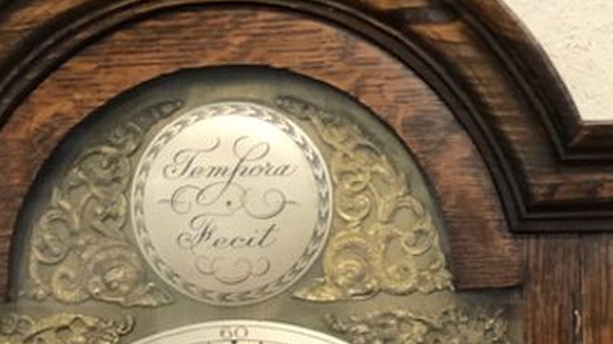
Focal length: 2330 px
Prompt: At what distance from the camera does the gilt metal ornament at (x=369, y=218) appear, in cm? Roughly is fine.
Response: roughly 109 centimetres

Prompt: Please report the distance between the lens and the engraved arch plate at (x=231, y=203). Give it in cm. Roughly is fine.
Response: roughly 109 centimetres

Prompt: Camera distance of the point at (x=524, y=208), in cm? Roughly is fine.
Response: roughly 107 centimetres

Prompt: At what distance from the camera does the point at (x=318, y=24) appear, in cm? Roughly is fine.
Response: roughly 108 centimetres

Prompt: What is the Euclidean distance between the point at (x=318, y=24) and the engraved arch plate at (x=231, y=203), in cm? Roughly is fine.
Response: roughly 9 centimetres

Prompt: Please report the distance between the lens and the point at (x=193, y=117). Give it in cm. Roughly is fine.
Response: roughly 110 centimetres

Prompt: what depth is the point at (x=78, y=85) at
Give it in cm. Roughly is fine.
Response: roughly 109 centimetres

